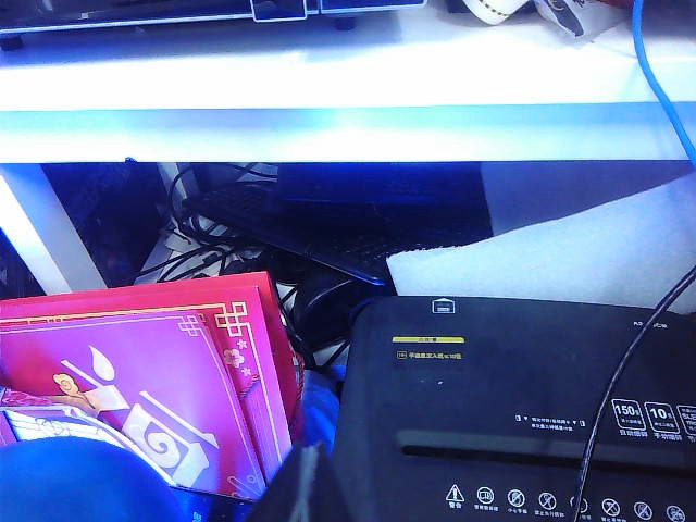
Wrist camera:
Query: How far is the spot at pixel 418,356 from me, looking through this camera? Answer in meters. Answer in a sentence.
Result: Relative to the camera, the spot at pixel 418,356 sits at a depth of 0.459 m.
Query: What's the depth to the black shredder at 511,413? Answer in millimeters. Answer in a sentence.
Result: The depth of the black shredder at 511,413 is 409 mm.
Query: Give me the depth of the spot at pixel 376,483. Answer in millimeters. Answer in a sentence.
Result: From where the picture was taken, the spot at pixel 376,483 is about 377 mm away.
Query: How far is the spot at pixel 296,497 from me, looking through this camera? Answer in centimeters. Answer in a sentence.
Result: The distance from the camera to the spot at pixel 296,497 is 8.3 cm.
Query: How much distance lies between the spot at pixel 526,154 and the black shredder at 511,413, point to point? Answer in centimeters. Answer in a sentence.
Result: The straight-line distance between the spot at pixel 526,154 and the black shredder at 511,413 is 21.7 cm.
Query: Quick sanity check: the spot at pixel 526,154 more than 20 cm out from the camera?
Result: Yep
